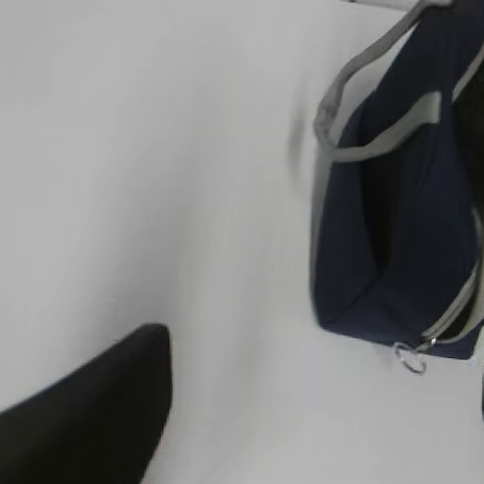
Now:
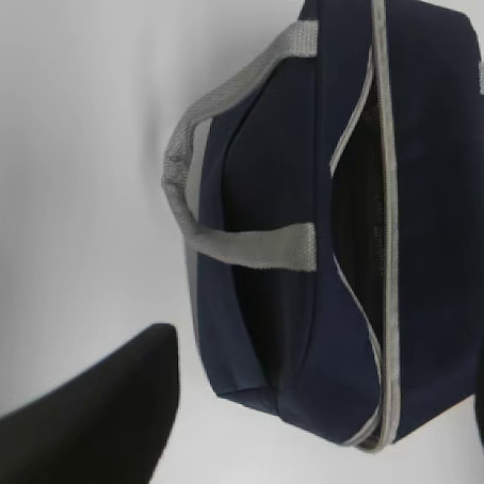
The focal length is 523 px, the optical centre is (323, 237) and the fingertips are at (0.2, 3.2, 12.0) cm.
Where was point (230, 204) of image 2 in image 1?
[359, 135]
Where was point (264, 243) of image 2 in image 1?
[394, 130]
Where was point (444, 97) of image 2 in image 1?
out of view
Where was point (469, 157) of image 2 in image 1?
out of view
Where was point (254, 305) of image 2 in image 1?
[371, 205]
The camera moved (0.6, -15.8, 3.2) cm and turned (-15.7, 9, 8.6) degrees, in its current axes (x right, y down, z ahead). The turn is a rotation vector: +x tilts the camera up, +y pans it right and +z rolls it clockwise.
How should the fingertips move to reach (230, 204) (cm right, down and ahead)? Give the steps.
In image 1: (359, 135)
Lens distortion: small
With the camera's turn undone = (359, 135) rotated by (15.7, -9, -8.6) degrees = (247, -25)
Shift in y = -25 − 204 = -229 px
Pixels from centre = -25 − 237 = -262 px
Depth = (focal length × move down − pixels from centre × move ahead) ÷ shift = (523 × (-15.8) − (-262) × 3.2) ÷ (-229) = (-8263.4 − (-838.4)) ÷ (-229) = -7425 ÷ (-229) = 32.4 cm
Right of the camera = (x − centre x) × depth ÷ focal length = (230 − 323) × 32.4 ÷ 523 = -5.8 cm
Down from the camera = (y − centre y) × depth ÷ focal length = (204 − 237) × 32.4 ÷ 523 = -2.0 cm
From the fingertips = (right, down, depth) − fingertips = (-5.8, -2.0, 32.4) − (0.2, 3.2, 12.0) = (-6.0, -5.2, 20.4) cm
If I closed now, would that point be between the fingertips? no
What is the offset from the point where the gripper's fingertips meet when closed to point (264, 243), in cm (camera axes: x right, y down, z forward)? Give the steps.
In image 1: (394, 130)
Lens distortion: small
With the camera's turn undone = (394, 130) rotated by (15.7, -9, -8.6) degrees = (284, -35)
Shift in y = -35 − 243 = -278 px
Pixels from centre = -35 − 237 = -272 px
Depth = (focal length × move down − pixels from centre × move ahead) ÷ shift = (523 × (-15.8) − (-272) × 3.2) ÷ (-278) = (-8263.4 − (-870.4)) ÷ (-278) = -7393 ÷ (-278) = 26.6 cm
Right of the camera = (x − centre x) × depth ÷ focal length = (264 − 323) × 26.6 ÷ 523 = -3.0 cm
Down from the camera = (y − centre y) × depth ÷ focal length = (243 − 237) × 26.6 ÷ 523 = 0.3 cm
From the fingertips = (right, down, depth) − fingertips = (-3.0, 0.3, 26.6) − (0.2, 3.2, 12.0) = (-3.2, -2.9, 14.6) cm
If I closed now, would that point be between the fingertips? no
